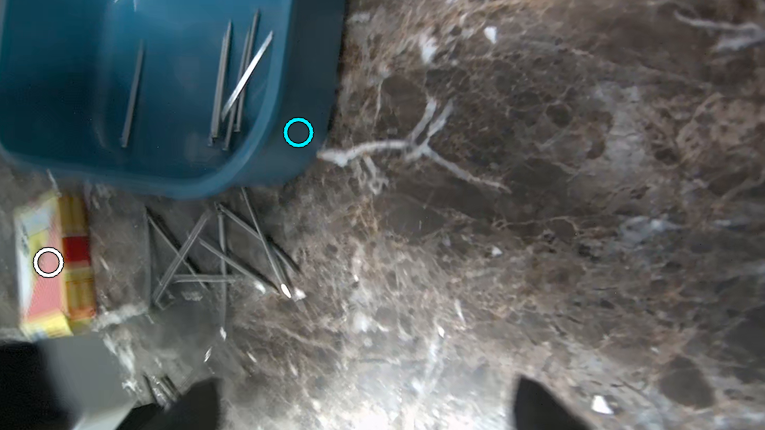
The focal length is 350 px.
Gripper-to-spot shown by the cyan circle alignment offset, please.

left by 1.2 in, up by 1.5 in

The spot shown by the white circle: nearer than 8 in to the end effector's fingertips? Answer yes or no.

no

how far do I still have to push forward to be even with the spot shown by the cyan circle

3.9 in

